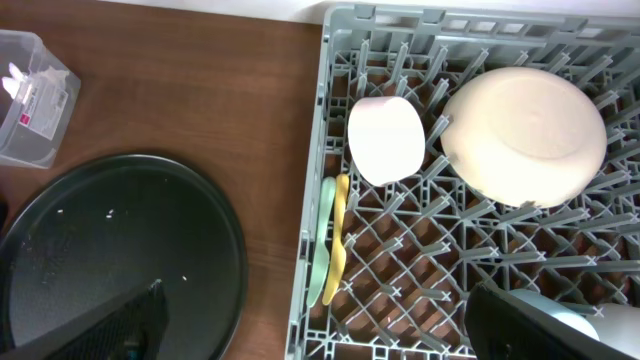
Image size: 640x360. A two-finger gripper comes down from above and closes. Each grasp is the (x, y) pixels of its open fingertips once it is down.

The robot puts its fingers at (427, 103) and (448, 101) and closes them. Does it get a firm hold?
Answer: No

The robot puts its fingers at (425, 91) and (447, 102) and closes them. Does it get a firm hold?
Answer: Yes

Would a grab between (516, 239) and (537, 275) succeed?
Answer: Yes

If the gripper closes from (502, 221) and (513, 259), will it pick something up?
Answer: No

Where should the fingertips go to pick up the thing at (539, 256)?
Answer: [[518, 234], [529, 281]]

